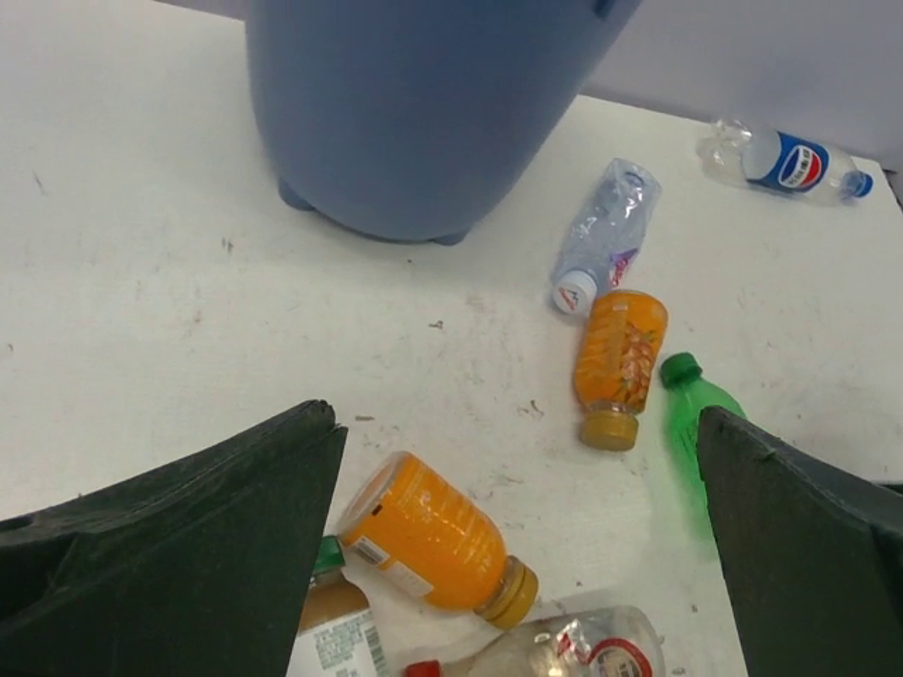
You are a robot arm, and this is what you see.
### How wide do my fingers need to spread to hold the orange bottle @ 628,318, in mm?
Something like 58 millimeters.

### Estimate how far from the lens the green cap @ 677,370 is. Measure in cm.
That's 50.0 centimeters.

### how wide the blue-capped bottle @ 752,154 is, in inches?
Looks like 2.3 inches.

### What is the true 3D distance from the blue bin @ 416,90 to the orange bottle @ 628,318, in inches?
It comes to 8.7 inches.

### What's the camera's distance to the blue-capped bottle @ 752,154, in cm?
Roughly 65.7 centimeters from the viewpoint.

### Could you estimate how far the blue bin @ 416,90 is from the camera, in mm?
I'd estimate 317 millimeters.

